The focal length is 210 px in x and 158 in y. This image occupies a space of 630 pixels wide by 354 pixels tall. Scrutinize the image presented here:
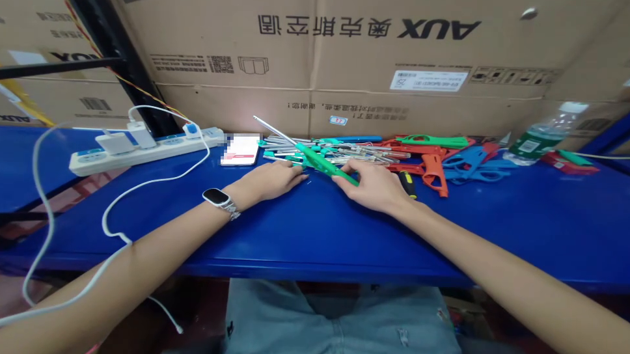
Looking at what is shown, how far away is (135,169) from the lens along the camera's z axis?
446 millimetres

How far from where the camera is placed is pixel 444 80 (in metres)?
0.403

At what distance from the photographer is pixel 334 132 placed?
53.6cm

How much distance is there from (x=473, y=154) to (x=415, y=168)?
152 mm

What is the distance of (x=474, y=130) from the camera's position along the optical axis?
0.528 meters

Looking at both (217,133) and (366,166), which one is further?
(217,133)

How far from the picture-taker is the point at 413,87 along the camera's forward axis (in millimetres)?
420

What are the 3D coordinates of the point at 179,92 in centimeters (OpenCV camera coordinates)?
(-31.6, -25.8, 45.0)

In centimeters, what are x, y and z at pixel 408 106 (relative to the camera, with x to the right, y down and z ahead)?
(21.7, -21.8, 46.7)

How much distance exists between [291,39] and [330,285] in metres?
0.887

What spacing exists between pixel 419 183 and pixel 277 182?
0.889 ft

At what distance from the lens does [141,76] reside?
16.23 inches

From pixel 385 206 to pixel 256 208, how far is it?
0.203m

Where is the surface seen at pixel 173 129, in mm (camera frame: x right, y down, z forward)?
(-378, -170, 534)

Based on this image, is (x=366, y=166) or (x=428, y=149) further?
(x=428, y=149)

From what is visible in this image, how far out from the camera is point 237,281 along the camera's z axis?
49.1 centimetres

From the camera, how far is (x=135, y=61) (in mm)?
387

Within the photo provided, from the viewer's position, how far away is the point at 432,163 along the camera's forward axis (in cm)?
44.3

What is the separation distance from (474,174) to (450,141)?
0.122 m

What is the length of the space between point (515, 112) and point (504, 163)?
6.27 inches
